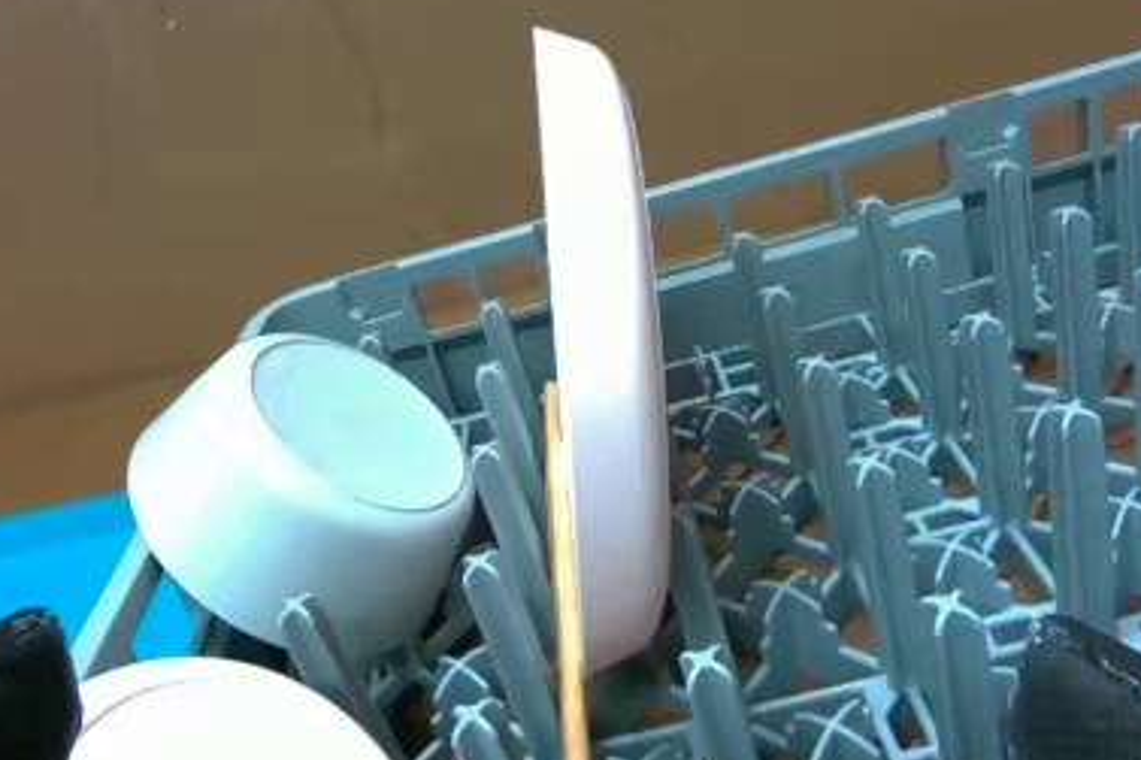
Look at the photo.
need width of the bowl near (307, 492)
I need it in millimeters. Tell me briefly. To fit around the bowl near (307, 492), the fingers should spread 108 mm.
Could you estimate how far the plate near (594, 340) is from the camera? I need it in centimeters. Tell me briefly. The depth of the plate near (594, 340) is 19.5 cm.
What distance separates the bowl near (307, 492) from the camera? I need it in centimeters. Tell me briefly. The bowl near (307, 492) appears at a camera distance of 29.4 cm.
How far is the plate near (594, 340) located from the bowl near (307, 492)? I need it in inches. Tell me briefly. A string stretched from the plate near (594, 340) to the bowl near (307, 492) would measure 5.4 in.
